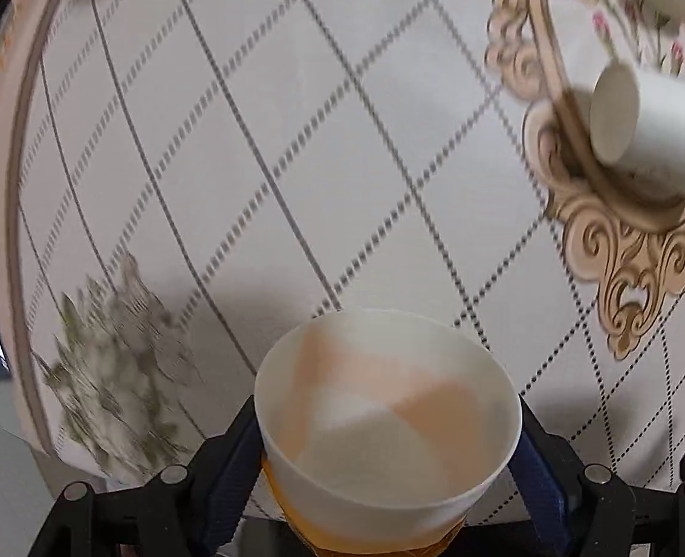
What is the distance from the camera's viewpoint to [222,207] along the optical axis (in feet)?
0.577

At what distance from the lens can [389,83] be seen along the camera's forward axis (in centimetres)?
15.9

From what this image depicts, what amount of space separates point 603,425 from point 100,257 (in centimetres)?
32.9

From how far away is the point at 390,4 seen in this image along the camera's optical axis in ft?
0.493

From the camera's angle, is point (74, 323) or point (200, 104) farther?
point (74, 323)

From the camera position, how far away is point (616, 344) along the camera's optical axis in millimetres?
172

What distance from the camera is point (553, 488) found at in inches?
2.46

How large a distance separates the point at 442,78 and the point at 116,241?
193mm

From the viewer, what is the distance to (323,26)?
0.155 m

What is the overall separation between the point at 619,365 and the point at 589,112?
0.490 feet

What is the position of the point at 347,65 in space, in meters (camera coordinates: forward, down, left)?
(0.159, -0.103, 0.000)

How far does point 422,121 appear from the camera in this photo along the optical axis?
0.161m

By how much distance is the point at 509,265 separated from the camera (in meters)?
0.170

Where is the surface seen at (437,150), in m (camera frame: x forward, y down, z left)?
(0.163, -0.061, -0.043)

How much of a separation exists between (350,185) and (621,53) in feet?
0.595

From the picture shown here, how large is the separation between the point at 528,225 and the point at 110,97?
9.63 inches

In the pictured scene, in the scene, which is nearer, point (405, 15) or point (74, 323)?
point (405, 15)

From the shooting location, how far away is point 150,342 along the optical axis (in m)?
0.193

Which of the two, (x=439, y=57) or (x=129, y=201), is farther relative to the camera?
(x=129, y=201)

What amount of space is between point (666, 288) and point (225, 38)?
0.292m

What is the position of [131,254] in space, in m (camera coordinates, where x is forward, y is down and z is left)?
(0.185, -0.015, 0.119)
